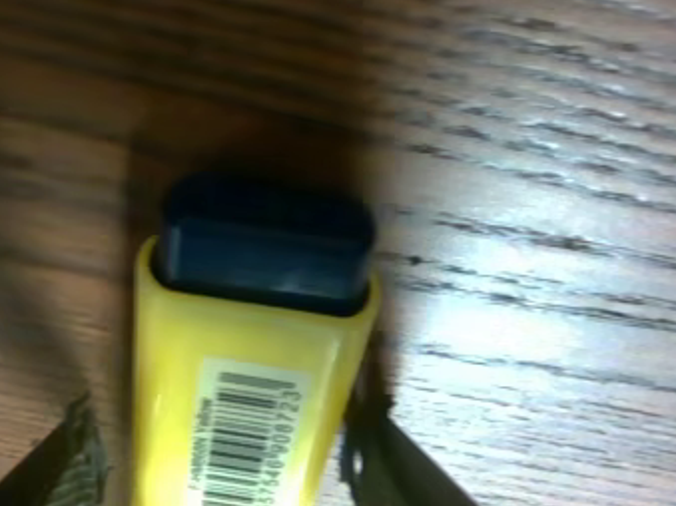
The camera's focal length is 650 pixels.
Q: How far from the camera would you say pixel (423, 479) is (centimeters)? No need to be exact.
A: 8 centimeters
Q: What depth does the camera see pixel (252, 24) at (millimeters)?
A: 61 millimeters
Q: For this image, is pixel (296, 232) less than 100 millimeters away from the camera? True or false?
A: True
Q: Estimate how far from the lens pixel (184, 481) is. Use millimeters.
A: 86 millimeters
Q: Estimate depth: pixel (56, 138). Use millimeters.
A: 67 millimeters
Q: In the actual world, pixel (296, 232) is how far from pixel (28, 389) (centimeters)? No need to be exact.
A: 5 centimeters
